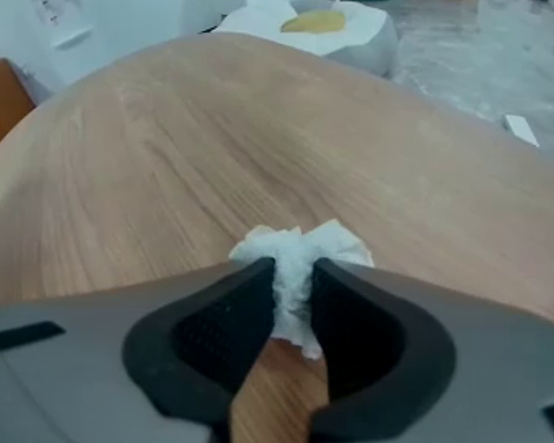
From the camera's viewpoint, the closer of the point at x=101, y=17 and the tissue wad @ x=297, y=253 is the tissue wad @ x=297, y=253.
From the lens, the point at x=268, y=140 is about 7.0 inches away.
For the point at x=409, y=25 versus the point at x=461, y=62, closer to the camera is the point at x=461, y=62.
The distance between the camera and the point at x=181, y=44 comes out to 13.4 inches.
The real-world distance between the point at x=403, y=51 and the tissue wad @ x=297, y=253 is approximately 58.2 inches.
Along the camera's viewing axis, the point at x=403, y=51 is 40.7 inches out.
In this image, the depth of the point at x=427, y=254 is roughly 4.6 inches.
